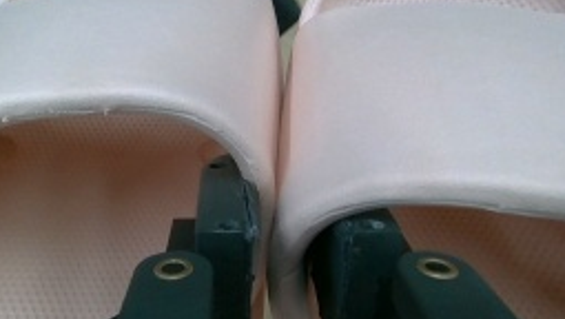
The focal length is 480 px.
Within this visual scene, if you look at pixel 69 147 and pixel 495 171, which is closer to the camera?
pixel 495 171

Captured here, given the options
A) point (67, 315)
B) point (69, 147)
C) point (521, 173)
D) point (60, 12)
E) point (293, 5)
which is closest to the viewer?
point (521, 173)

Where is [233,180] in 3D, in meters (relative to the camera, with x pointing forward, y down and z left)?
(0.092, 0.004, 0.010)

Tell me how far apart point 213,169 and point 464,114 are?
48 mm

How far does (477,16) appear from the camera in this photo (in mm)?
123

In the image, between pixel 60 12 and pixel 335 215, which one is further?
pixel 60 12

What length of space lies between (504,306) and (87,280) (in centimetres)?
12.9

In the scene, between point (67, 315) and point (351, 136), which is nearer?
point (351, 136)

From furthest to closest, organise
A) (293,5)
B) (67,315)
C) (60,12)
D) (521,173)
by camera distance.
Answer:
(293,5), (67,315), (60,12), (521,173)

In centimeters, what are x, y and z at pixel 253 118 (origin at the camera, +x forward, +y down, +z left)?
(9.9, -0.8, 0.6)

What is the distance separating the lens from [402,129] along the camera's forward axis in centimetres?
9.0

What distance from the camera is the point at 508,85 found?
9.7 cm

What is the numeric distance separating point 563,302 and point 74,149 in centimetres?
16.4

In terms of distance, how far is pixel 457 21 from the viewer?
12.2cm

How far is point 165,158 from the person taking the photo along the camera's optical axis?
0.179 metres

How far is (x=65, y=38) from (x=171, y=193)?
86 mm

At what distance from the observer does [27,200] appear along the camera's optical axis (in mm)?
155

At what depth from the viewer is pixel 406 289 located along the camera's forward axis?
0.071 metres

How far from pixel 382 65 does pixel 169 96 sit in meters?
0.047

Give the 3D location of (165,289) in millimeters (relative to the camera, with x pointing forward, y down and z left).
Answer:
(66, 18, 17)

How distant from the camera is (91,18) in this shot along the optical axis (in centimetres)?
10.9

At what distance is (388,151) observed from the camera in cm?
8.7

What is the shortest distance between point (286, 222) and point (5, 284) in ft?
0.323
